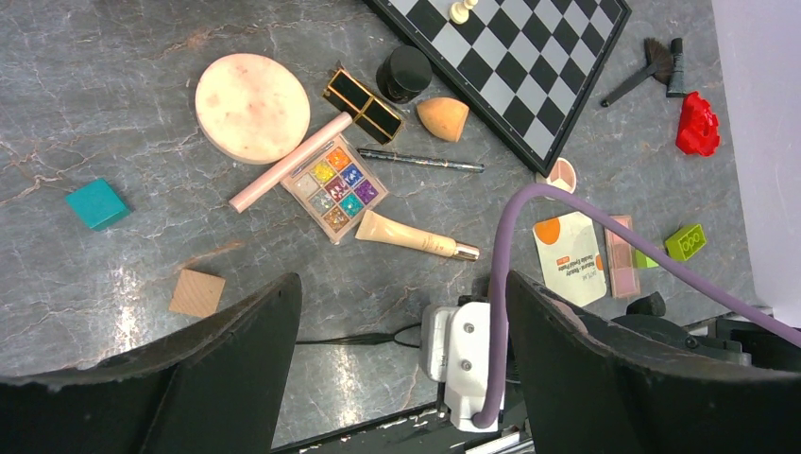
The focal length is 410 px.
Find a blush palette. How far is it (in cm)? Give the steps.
Pixel: (337, 189)
Endpoints: (310, 158), (362, 217)
Size in pixels = sqrt((362 - 310)^2 + (217 - 158)^2) = 79 px
Physical size: about 6.9 cm
Depth = focal length * physical size / size in pixels = 410 * 6.9 / 79 = 35.8 cm
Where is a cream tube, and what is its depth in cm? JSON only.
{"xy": [379, 229], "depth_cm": 36.7}
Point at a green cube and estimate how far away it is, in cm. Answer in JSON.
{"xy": [98, 207], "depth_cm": 26.7}
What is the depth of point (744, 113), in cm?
71.1
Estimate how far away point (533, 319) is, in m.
0.114
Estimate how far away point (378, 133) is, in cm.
37.7
